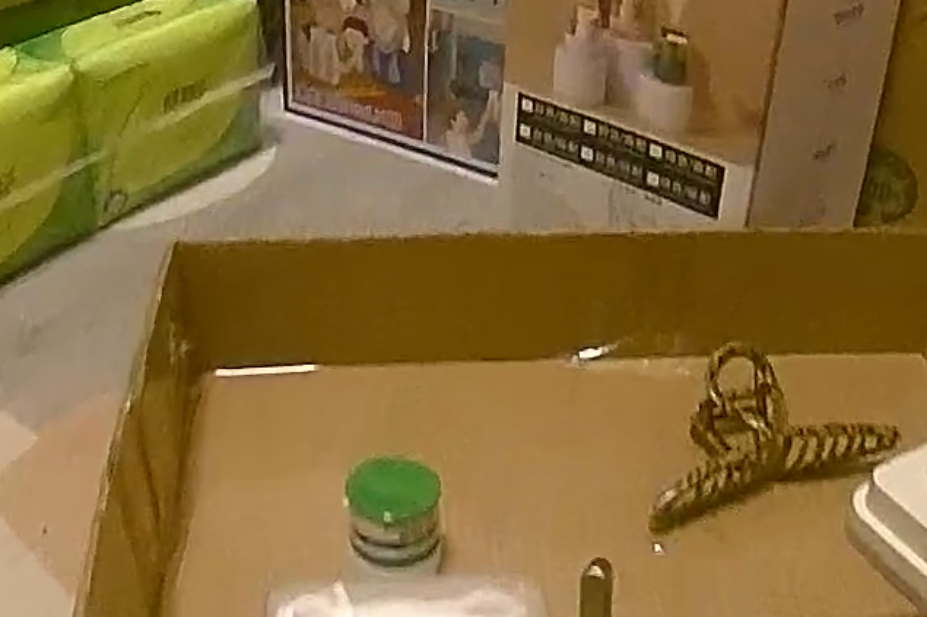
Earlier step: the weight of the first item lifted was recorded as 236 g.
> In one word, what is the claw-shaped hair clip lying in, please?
Box
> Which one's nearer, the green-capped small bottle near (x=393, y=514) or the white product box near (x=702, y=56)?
the green-capped small bottle
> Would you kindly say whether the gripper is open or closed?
The gripper can't be clearly made out in this photo, so I can't tell whether it is open or closed.
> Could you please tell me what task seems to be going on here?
Possibly sorting or picking small household items
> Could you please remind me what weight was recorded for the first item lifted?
236 g
